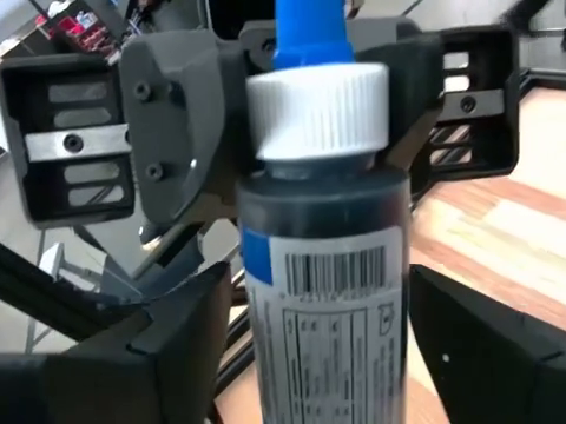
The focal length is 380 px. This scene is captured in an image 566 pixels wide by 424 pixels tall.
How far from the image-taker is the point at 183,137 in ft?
0.361

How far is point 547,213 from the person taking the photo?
48.5 centimetres

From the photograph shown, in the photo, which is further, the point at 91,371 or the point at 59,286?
the point at 59,286

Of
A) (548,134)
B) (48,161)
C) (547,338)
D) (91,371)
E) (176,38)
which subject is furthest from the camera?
(548,134)

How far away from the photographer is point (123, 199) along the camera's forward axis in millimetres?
143

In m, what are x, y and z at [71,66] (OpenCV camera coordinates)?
(-0.072, -0.050, 0.131)

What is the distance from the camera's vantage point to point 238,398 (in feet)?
1.780

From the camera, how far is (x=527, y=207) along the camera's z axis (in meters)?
0.505

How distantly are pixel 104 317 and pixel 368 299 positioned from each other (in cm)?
43.3

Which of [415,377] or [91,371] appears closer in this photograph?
[91,371]

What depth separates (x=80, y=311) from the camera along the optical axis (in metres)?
0.420

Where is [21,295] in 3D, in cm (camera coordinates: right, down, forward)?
(-26.6, 8.5, 38.8)

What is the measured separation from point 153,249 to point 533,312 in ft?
2.259

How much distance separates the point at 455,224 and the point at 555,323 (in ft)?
0.599

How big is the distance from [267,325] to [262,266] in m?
0.014

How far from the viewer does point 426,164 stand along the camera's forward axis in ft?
0.471

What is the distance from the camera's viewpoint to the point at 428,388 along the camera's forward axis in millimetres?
423

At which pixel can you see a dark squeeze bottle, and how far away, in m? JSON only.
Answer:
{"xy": [321, 253], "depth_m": 0.075}
